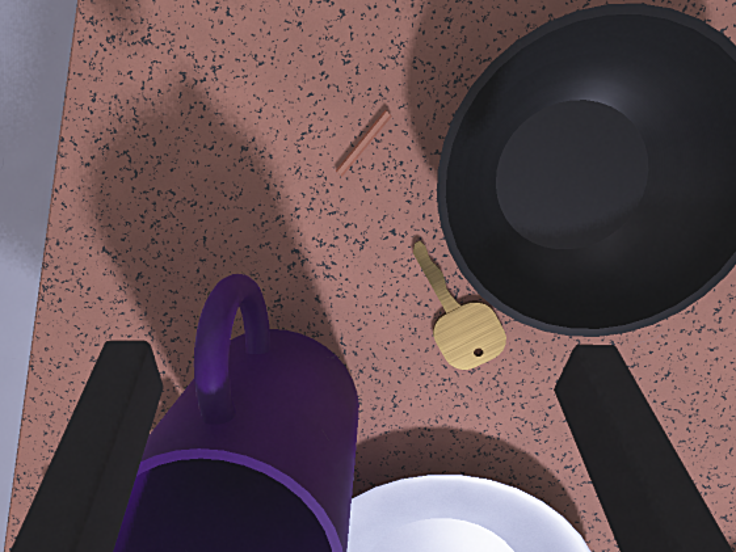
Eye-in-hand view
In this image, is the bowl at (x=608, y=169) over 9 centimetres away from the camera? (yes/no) Yes
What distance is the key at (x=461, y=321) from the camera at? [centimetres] About 21.6 centimetres
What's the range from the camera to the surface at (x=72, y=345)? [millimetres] About 227 millimetres
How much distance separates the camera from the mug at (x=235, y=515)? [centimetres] About 20.9 centimetres
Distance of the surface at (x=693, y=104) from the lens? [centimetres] About 17.9 centimetres
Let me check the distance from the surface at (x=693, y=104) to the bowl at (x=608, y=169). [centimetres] About 3.3 centimetres
